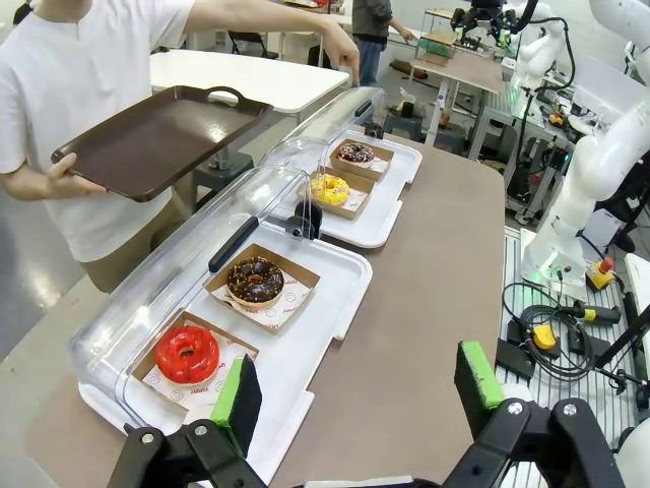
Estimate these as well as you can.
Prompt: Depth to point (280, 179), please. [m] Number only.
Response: 0.531

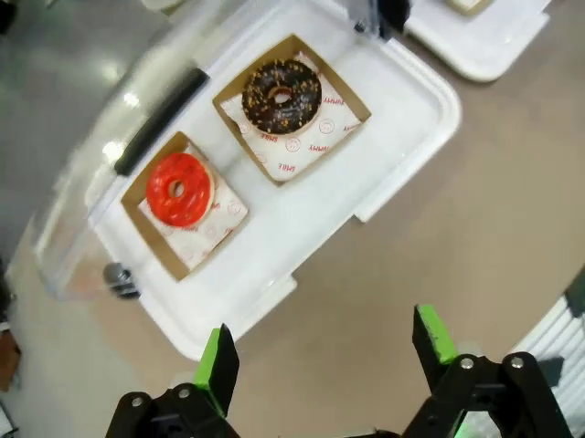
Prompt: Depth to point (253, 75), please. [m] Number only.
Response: 0.349

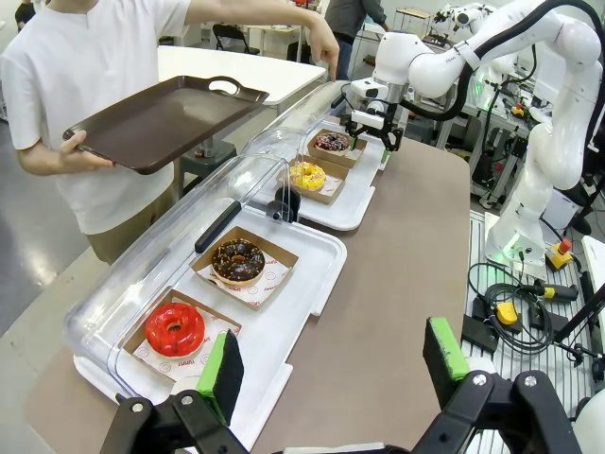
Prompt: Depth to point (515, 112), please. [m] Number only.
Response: 1.932

